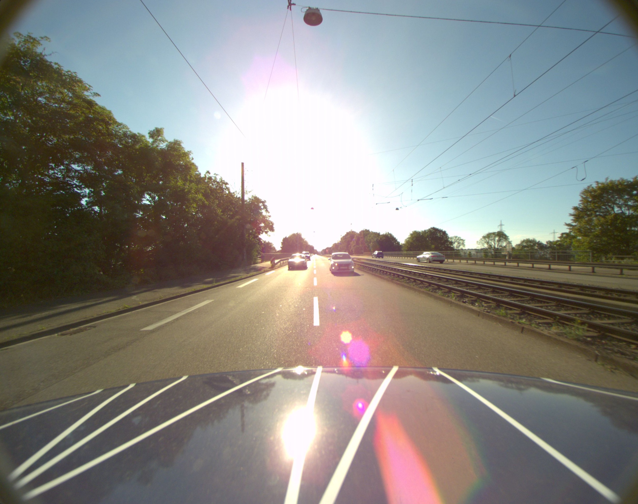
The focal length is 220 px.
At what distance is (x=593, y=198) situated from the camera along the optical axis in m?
19.8

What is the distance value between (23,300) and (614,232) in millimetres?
35148

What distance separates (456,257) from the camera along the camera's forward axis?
1354 inches

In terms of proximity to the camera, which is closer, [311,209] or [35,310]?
[35,310]

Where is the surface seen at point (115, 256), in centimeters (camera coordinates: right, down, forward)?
(-1337, 12, 1463)

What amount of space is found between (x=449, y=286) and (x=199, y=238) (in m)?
16.4

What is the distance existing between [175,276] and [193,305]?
7.61 metres

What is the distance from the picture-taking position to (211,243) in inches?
736

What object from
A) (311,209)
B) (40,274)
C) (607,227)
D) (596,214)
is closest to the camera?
(40,274)

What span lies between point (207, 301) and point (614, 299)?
1318 centimetres

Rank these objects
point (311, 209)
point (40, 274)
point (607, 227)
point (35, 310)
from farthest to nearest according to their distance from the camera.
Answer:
point (311, 209), point (607, 227), point (40, 274), point (35, 310)

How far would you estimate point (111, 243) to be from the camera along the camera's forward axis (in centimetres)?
1618

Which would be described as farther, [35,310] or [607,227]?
[607,227]

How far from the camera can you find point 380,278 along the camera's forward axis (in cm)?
1237

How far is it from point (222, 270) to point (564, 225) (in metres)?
33.3

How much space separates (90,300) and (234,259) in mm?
13251

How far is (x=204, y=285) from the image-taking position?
11484mm

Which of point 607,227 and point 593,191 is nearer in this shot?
point 607,227

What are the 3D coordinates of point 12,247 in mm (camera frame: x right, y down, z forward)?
(-9302, -196, 6766)

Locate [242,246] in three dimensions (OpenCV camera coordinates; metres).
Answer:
(-8.91, -0.89, 25.71)

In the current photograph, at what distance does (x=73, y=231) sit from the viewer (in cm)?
831

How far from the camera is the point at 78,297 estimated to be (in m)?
8.34

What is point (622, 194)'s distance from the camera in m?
18.9
